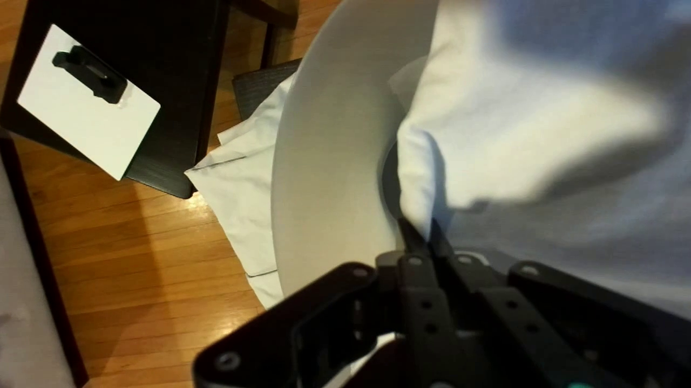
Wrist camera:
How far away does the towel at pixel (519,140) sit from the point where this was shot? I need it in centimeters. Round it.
It's about 19 centimeters away.
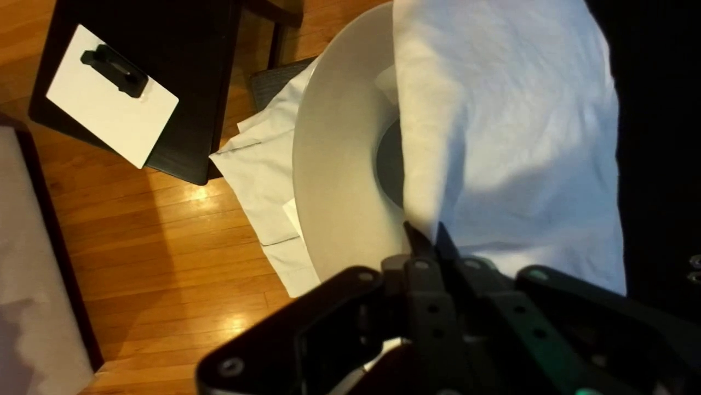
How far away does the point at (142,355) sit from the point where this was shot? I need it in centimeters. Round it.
It's about 166 centimeters away.
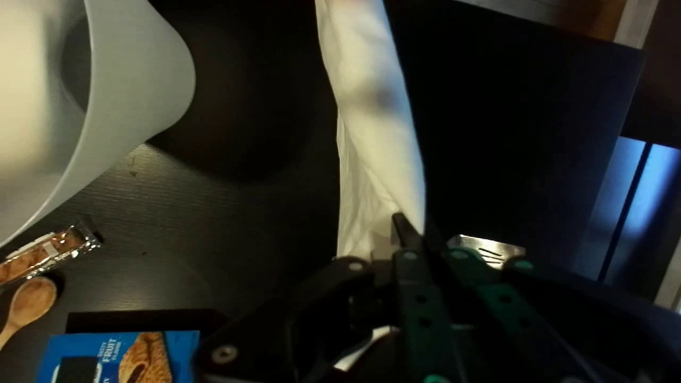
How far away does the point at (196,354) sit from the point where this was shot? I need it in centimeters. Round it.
It's about 9 centimeters away.
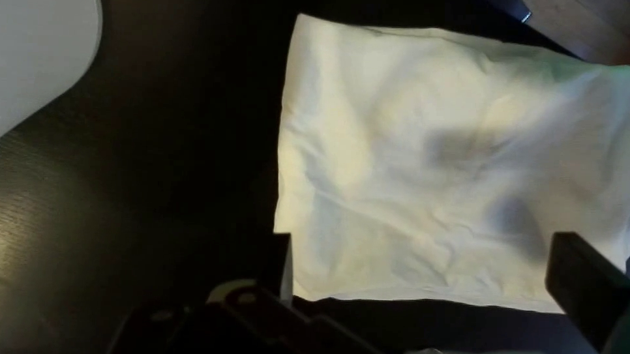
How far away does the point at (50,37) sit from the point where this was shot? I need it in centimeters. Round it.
It's about 38 centimeters away.
